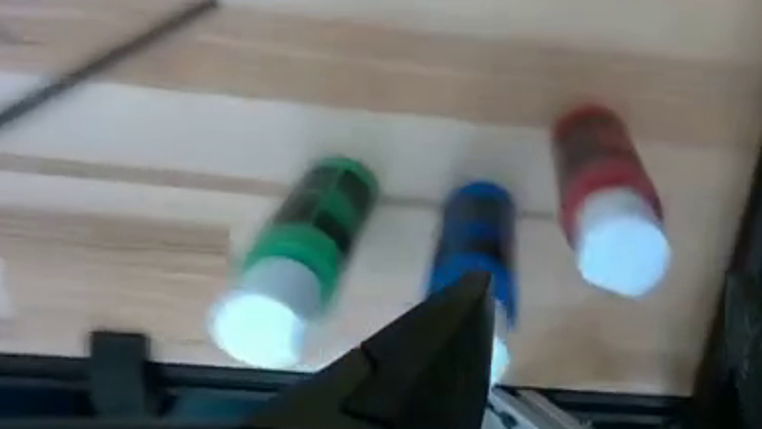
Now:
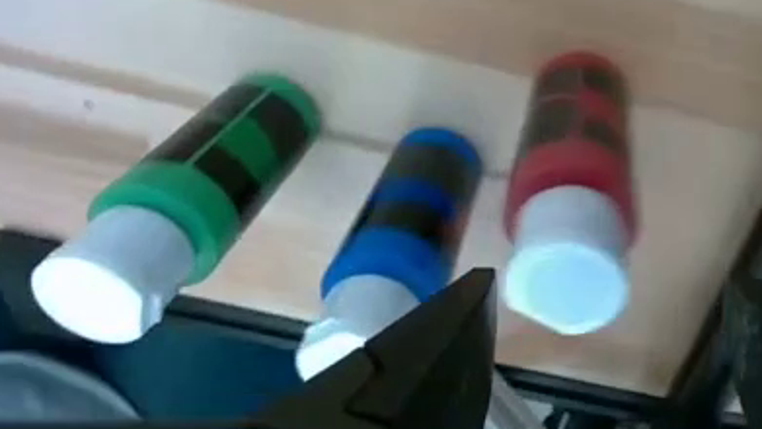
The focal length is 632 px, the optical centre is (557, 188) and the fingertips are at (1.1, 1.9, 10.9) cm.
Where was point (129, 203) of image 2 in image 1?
[274, 254]
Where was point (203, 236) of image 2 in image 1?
[326, 275]
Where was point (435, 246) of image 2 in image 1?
[504, 264]
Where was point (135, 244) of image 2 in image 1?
[287, 282]
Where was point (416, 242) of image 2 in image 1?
[489, 262]
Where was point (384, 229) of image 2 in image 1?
[463, 254]
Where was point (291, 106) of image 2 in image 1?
[360, 179]
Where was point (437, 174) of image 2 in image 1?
[486, 216]
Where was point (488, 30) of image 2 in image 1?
[509, 98]
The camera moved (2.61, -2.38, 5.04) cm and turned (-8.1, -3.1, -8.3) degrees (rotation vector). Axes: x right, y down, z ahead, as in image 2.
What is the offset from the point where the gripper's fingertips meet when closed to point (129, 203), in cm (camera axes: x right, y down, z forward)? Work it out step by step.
In image 1: (274, 254)
Lens distortion: small
Corrected for the turn = (274, 254) rotated by (8.1, 3.1, 8.3) degrees = (314, 126)
Shift in x = 314 - 129 = 185 px
Pixels from centre = 314 - 557 = -243 px
Depth = (focal length * move right - pixels from centre * move ahead) / shift = (632 * 2.61 - (-243) * 5.04) / 185 = (1649.52 - (-1224.72)) / 185 = 2874.24 / 185 = 15.5 cm
Right of the camera = (x - centre x) * depth / focal length = (129 - 557) * 15.5 / 632 = -10.5 cm
Down from the camera = (y - centre y) * depth / focal length = (203 - 188) * 15.5 / 632 = 0.4 cm
Offset = (right, down, depth) - fingertips = (-10.5, 0.4, 15.5) - (1.1, 1.9, 10.9) = (-11.6, -1.5, 4.6) cm
Between the fingers? no
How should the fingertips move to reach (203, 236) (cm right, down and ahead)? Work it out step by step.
In image 1: (326, 275)
Lens distortion: small
Corrected for the turn = (326, 275) rotated by (8.1, 3.1, 8.3) degrees = (362, 154)
Shift in x = 362 - 203 = 159 px
Pixels from centre = 362 - 557 = -195 px
Depth = (focal length * move right - pixels from centre * move ahead) / shift = (632 * 2.61 - (-195) * 5.04) / 159 = (1649.52 - (-982.8)) / 159 = 2632.32 / 159 = 16.6 cm
Right of the camera = (x - centre x) * depth / focal length = (203 - 557) * 16.6 / 632 = -9.3 cm
Down from the camera = (y - centre y) * depth / focal length = (236 - 188) * 16.6 / 632 = 1.3 cm
Offset = (right, down, depth) - fingertips = (-9.3, 1.3, 16.6) - (1.1, 1.9, 10.9) = (-10.4, -0.6, 5.7) cm
Between the fingers? no
